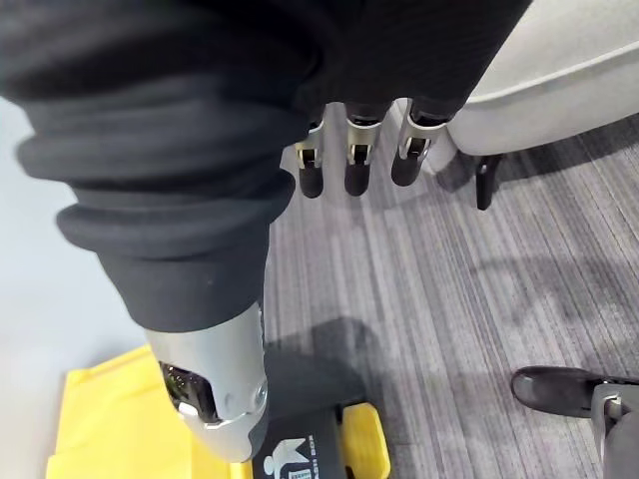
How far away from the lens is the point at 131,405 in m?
0.347

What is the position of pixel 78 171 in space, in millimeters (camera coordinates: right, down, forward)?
(-36, -12, 46)

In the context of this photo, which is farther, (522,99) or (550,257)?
(550,257)

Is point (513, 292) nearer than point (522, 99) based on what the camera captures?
No

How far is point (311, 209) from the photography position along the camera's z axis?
864 millimetres

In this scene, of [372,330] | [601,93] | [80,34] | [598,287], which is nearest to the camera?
[80,34]

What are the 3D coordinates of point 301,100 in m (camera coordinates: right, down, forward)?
(-0.002, -0.028, 0.057)

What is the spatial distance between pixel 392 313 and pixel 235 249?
0.629 metres

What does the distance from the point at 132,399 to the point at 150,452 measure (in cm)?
7.2

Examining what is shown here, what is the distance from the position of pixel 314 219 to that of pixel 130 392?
0.597 m

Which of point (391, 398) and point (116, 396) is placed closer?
point (116, 396)

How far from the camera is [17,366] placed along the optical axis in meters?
0.426

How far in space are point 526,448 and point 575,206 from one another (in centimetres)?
42.7

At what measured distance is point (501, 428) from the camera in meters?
0.488

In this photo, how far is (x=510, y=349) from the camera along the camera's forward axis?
520 millimetres

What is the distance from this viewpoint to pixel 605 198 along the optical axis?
52.8 cm

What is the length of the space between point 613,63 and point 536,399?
0.459 meters

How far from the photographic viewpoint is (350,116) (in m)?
0.140

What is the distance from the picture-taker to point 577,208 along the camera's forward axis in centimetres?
54.5

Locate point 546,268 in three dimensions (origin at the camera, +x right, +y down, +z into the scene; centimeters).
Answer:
(42.0, 3.3, 53.7)

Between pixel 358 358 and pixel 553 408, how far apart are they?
32.8 centimetres

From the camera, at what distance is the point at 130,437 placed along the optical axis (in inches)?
12.84

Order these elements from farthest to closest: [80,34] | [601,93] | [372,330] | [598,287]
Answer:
1. [372,330]
2. [598,287]
3. [601,93]
4. [80,34]
